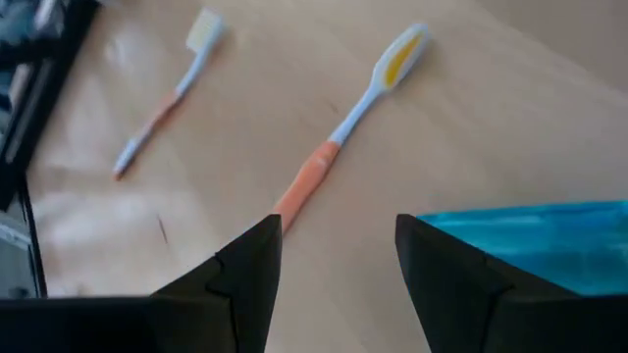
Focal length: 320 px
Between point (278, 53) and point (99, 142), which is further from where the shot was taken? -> point (99, 142)
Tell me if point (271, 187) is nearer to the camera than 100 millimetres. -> No
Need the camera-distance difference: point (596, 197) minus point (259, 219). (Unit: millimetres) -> -84
